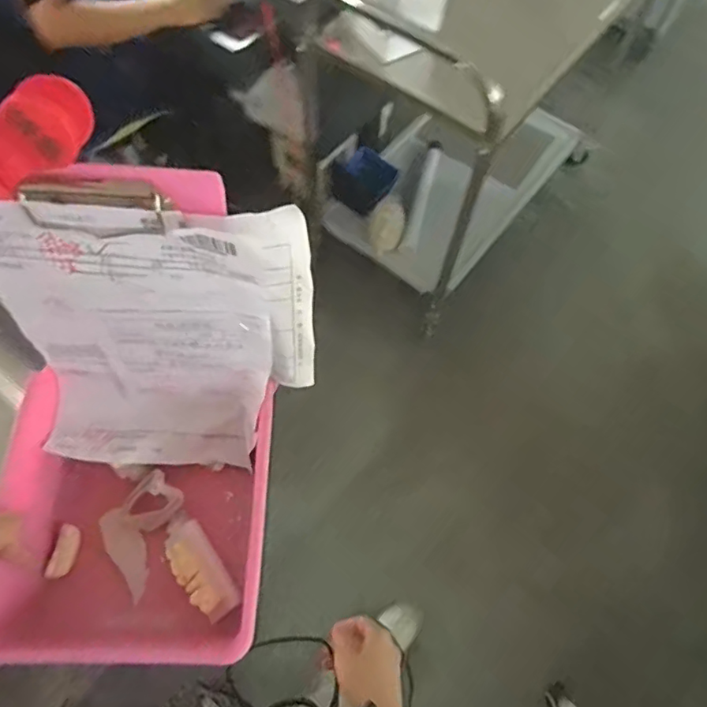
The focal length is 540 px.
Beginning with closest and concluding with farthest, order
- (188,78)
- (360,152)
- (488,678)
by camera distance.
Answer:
(488,678) < (188,78) < (360,152)

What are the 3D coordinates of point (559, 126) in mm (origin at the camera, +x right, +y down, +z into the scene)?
(720, -791, 1895)

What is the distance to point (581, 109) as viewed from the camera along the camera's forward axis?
75.28 inches

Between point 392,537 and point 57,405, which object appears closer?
point 57,405

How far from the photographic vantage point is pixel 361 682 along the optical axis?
560mm

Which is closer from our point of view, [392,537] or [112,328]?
[112,328]

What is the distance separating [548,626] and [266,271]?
58.96 inches

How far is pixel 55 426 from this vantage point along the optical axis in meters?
0.372

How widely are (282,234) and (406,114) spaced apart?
1883 mm

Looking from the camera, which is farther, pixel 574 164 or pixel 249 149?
pixel 574 164

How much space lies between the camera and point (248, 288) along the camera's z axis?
29.0 centimetres

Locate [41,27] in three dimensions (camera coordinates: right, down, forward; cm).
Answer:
(-68.5, -71.6, 119.3)

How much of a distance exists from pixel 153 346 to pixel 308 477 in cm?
120.3

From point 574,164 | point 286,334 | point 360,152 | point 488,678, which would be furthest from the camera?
point 574,164

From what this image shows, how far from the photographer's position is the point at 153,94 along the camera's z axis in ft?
4.967

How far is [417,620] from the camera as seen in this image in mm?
1382

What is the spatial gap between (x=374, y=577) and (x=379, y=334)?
2.220ft

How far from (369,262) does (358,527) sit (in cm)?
77.7

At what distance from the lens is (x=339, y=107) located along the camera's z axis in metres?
1.508

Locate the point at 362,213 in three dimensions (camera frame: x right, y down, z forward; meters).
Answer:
(0.028, -0.439, 1.703)

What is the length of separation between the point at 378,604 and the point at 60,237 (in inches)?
51.80

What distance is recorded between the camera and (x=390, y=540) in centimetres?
148.8

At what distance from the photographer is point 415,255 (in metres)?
1.642
